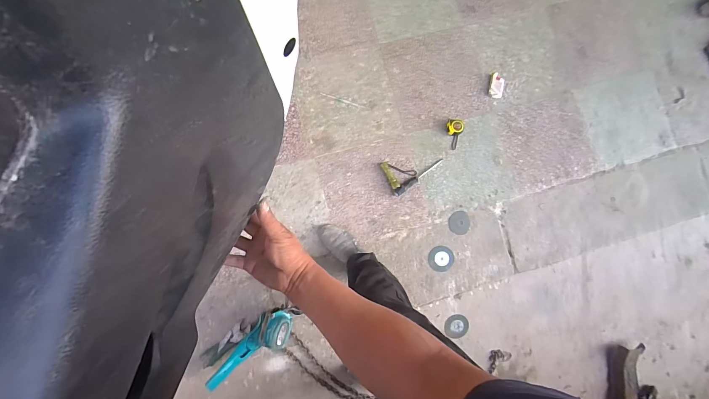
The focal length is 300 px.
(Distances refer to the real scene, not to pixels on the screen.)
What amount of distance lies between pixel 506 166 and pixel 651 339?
110.0 centimetres

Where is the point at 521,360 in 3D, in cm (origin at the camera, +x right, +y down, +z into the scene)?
(72.6, 69.9, 131.8)

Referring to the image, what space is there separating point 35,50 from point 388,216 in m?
1.181

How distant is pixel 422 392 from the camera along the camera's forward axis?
0.343 meters

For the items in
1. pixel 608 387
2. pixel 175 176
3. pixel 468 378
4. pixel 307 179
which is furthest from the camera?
pixel 608 387

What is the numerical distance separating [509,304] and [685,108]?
1.292 meters

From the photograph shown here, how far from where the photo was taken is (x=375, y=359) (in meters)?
0.385

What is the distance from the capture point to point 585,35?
1.387 meters

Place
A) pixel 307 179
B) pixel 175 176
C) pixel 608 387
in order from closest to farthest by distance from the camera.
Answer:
pixel 175 176, pixel 307 179, pixel 608 387

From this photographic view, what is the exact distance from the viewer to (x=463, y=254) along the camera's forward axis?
4.129 ft

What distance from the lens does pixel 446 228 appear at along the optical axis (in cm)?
126.4

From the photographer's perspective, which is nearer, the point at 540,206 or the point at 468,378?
the point at 468,378

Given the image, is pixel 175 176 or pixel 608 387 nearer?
pixel 175 176

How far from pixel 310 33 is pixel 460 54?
2.169ft

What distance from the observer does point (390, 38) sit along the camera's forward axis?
1.315 meters

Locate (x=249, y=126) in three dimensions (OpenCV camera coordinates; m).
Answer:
(-0.091, -0.063, 0.266)

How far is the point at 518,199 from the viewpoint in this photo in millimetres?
1289

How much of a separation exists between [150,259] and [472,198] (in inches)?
49.46

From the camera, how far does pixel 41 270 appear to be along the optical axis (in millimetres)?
123

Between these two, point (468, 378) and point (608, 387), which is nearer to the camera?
point (468, 378)

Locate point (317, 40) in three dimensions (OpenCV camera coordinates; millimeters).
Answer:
(-154, -664, 1269)

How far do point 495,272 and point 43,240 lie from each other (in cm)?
138.9

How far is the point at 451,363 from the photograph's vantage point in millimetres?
350
